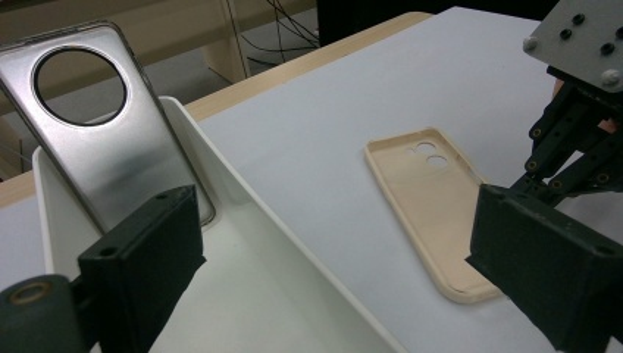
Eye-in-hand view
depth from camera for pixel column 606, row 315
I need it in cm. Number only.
6.3

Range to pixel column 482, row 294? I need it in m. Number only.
0.203

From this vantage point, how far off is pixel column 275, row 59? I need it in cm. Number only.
207.1

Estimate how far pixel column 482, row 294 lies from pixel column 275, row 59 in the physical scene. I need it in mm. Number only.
2076

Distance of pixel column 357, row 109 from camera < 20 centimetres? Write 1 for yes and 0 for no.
0

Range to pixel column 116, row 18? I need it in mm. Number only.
1314

